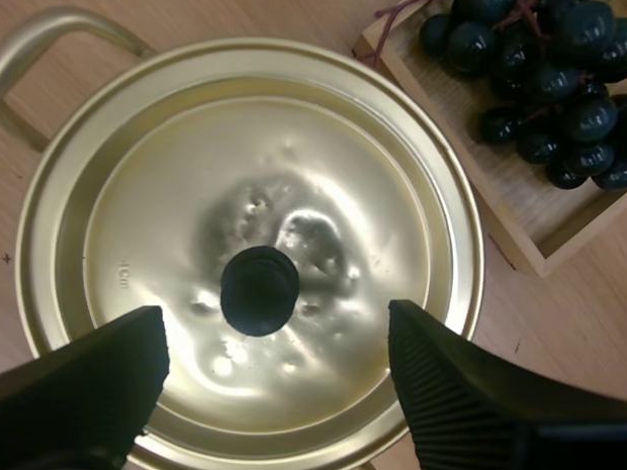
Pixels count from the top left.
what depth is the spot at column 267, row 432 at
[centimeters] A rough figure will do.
About 16 centimeters from the camera.
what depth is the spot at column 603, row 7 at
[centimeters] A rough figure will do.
About 15 centimeters from the camera.
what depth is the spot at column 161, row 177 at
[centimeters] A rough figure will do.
About 14 centimeters from the camera.
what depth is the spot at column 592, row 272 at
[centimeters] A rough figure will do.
About 24 centimeters from the camera.
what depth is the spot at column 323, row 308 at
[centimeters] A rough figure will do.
About 15 centimeters from the camera.
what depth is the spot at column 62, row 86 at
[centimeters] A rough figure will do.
About 20 centimeters from the camera.
